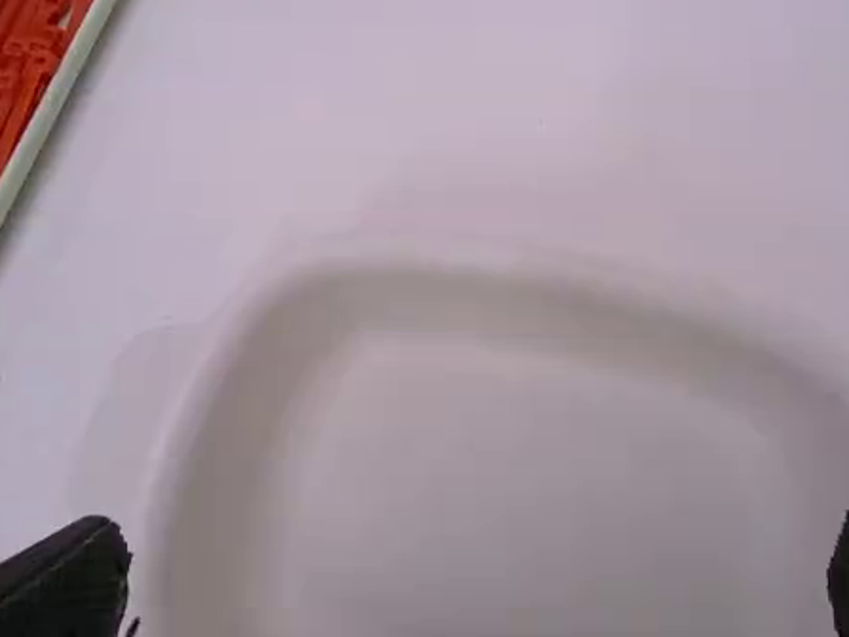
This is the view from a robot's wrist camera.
lateral offset of the dish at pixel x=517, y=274 from the gripper fingers? Answer: 0.9 centimetres to the right
Is it a move to the right to line the TCP up with the tray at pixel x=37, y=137? Answer: no
What's the approach-axis offset to the dish from the fingertips? Answer: 12.0 centimetres
Moving forward 10 centimetres along where it's aimed, does the hand stay short of the tray? Answer: yes
